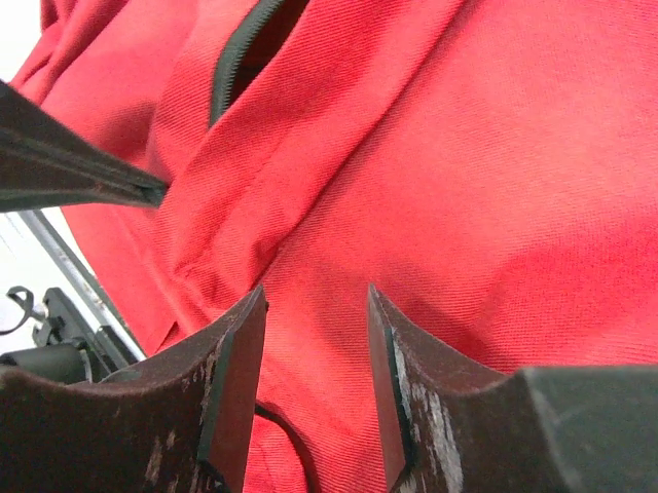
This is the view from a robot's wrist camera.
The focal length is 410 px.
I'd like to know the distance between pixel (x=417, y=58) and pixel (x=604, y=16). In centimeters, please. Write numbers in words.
Six centimetres.
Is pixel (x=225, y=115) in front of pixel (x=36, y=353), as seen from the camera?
Yes.
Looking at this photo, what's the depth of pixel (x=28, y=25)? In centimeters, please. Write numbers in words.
Forty-three centimetres.
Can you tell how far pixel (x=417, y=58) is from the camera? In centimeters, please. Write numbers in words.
Sixteen centimetres.
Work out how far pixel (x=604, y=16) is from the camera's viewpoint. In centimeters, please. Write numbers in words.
Fourteen centimetres.
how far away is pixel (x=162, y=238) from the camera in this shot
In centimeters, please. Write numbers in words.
Eighteen centimetres.
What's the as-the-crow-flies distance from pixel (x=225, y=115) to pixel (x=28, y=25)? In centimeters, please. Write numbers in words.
Forty-three centimetres.
